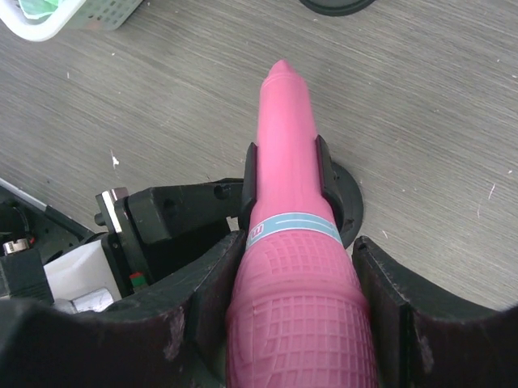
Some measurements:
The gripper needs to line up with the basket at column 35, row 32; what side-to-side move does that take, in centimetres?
left: 24 cm
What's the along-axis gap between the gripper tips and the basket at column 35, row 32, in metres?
about 0.23 m
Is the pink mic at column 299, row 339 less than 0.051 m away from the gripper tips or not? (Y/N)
N
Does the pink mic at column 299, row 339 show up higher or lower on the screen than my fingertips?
lower
